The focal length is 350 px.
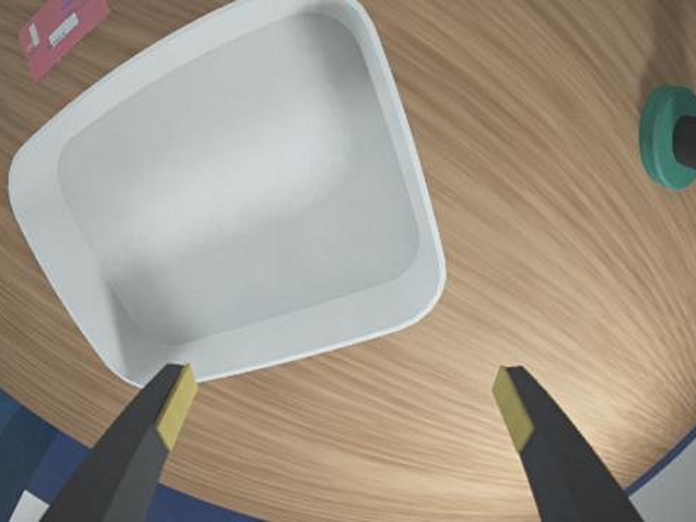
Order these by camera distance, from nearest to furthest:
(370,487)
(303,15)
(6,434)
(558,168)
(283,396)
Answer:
(303,15) → (558,168) → (283,396) → (370,487) → (6,434)

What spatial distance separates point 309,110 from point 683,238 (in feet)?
1.233

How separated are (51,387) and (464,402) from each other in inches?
18.62

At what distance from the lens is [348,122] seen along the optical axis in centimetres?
19.9

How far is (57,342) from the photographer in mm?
270

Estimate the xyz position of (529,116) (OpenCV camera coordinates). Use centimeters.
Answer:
(12.2, -9.6, 20.1)

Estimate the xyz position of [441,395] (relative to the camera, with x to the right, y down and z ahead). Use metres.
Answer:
(0.088, 0.125, 0.305)

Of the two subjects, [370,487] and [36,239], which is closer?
[36,239]

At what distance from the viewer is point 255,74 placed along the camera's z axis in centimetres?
18.4

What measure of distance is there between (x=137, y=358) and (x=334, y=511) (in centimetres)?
35.6

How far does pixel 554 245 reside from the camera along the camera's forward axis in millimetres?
243

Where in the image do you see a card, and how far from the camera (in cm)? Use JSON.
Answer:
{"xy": [58, 31], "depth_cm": 15.3}

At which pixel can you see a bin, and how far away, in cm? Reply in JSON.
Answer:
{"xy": [235, 196], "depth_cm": 21.6}

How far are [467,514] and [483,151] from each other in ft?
1.784

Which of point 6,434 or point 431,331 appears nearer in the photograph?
point 431,331

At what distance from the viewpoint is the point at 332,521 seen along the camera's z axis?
42.7 cm

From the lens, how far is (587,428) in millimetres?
364

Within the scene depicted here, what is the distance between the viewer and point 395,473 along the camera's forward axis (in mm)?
365

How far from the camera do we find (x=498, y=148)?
0.211 meters
